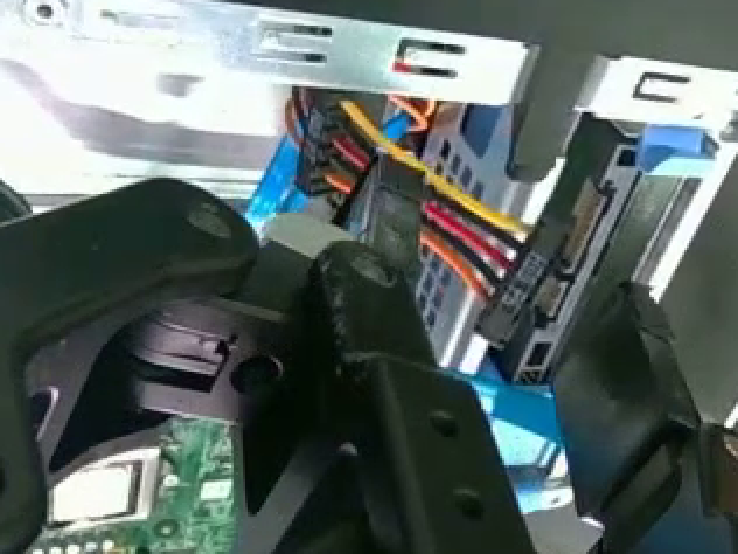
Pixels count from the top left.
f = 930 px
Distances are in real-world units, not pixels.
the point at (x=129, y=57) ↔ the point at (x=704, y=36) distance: 9.4 centimeters.
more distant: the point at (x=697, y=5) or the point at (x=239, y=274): The point at (x=697, y=5).
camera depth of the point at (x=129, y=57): 12.8 centimeters.
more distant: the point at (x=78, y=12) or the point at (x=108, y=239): The point at (x=78, y=12).
